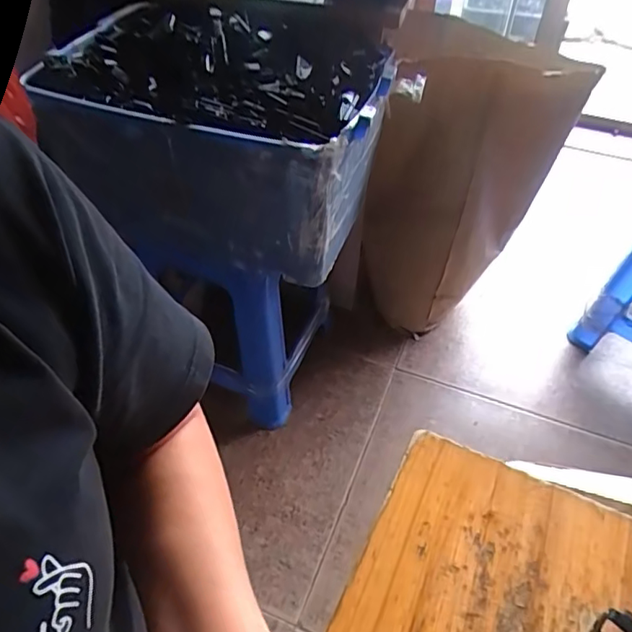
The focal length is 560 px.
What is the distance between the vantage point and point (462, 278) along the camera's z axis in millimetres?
1294

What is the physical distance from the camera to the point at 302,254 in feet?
2.79

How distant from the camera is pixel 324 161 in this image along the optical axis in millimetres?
686

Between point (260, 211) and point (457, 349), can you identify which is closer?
point (260, 211)

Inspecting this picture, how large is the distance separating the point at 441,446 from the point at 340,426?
87.9 centimetres

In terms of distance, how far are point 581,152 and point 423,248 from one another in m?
1.14

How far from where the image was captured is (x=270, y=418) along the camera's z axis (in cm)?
118.7

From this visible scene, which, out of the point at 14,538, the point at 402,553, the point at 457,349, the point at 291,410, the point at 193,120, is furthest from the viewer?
the point at 457,349

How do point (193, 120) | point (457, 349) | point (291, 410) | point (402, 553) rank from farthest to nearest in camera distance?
point (457, 349) > point (291, 410) > point (193, 120) > point (402, 553)

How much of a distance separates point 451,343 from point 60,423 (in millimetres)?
1233

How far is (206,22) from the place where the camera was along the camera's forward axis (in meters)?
0.80

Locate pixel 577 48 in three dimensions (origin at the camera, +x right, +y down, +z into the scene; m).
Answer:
(1.115, -1.139, 2.366)

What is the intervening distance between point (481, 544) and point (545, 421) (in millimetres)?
1046

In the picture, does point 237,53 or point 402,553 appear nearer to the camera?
point 402,553

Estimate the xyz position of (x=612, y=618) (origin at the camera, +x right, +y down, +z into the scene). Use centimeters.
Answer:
(15.8, 16.1, 29.9)

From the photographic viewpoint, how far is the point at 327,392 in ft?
4.33

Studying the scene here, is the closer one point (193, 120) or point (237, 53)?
point (193, 120)

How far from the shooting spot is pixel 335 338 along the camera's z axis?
139.1cm

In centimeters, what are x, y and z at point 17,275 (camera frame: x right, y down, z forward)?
(-10.9, -1.5, 20.4)

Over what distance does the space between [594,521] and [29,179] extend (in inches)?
14.11

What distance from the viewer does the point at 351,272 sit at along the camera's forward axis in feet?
4.59

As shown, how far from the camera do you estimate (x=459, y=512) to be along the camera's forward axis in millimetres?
347

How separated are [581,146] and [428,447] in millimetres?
1993
